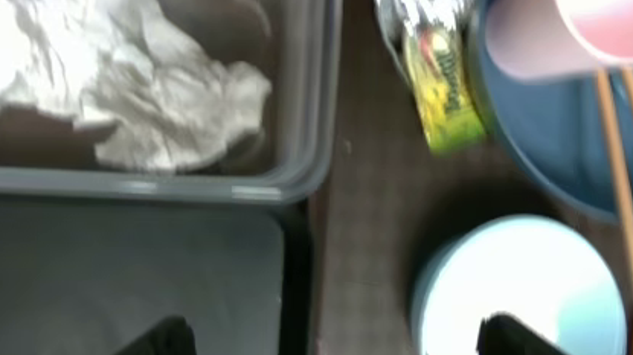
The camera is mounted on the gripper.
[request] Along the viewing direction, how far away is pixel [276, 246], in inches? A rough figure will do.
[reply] roughly 11in
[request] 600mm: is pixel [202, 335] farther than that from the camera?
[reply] no
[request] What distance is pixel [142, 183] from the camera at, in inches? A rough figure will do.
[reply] roughly 7in
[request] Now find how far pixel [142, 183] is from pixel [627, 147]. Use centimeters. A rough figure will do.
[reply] roughly 29cm
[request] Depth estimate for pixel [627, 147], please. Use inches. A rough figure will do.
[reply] roughly 12in
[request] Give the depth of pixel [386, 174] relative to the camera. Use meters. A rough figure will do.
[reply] roughly 0.29m
